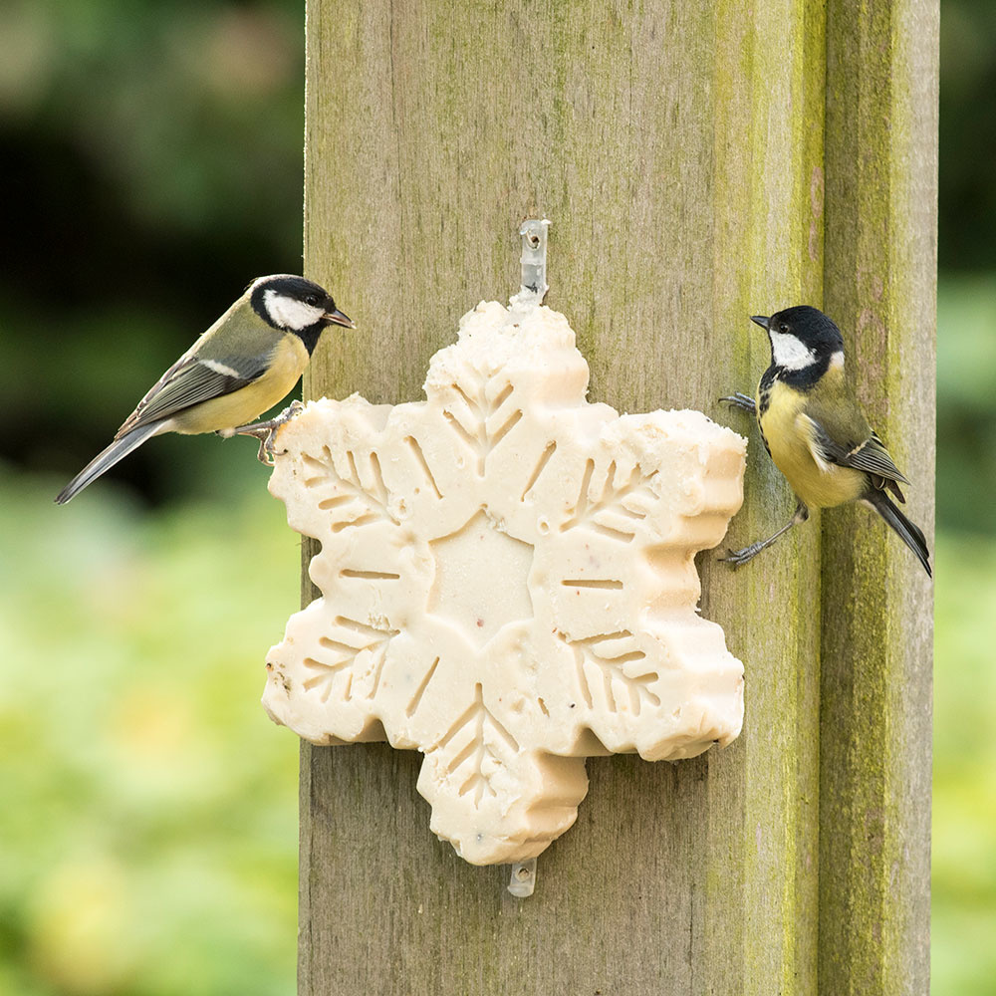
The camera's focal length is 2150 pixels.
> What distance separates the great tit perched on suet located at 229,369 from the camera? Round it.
~89 centimeters.
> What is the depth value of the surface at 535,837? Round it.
~65 centimeters.
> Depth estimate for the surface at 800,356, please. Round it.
~66 centimeters.
